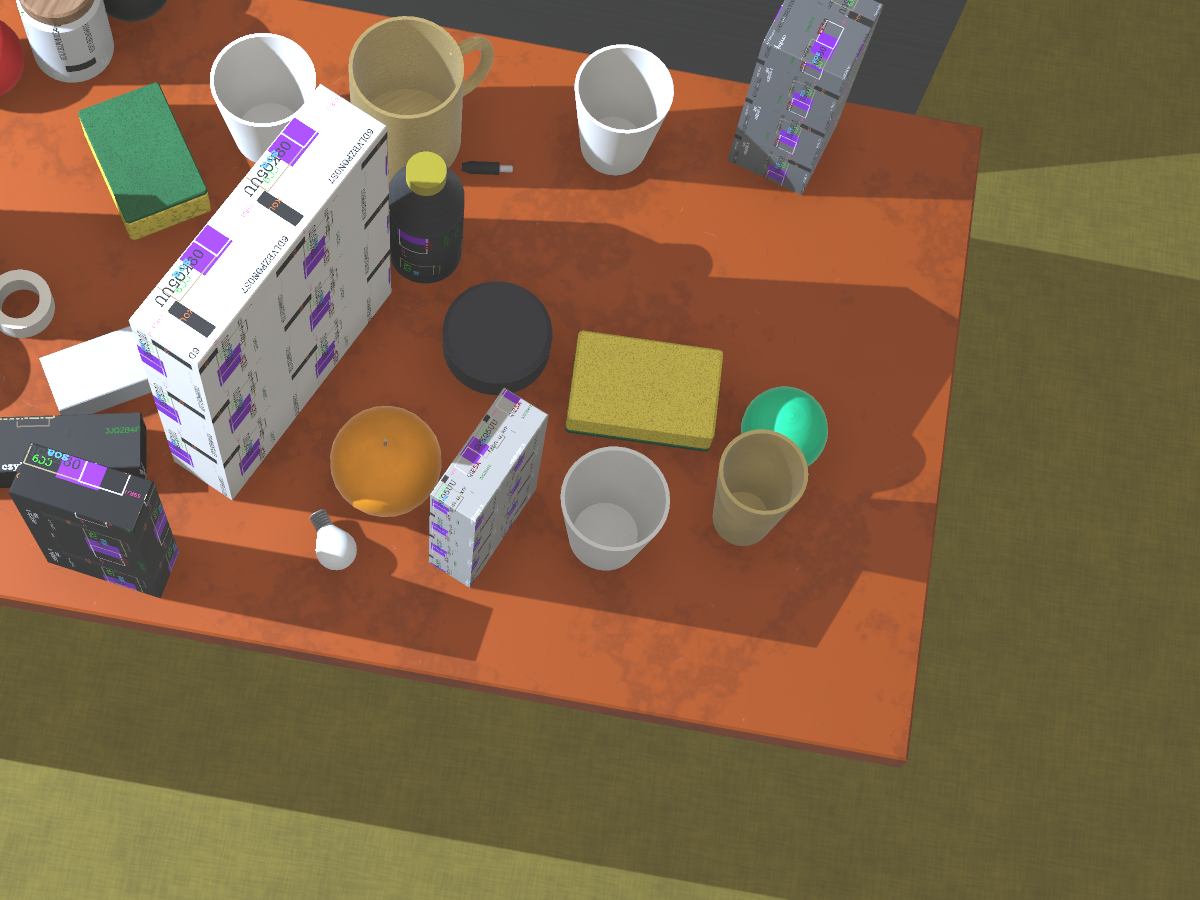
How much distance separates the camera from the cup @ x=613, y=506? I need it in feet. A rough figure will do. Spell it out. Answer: Six feet
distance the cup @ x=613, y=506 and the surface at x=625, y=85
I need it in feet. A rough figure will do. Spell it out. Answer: One foot
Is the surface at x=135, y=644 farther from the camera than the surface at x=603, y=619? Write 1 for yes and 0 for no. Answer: 1
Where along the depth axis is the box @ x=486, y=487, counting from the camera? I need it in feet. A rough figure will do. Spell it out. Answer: Five feet
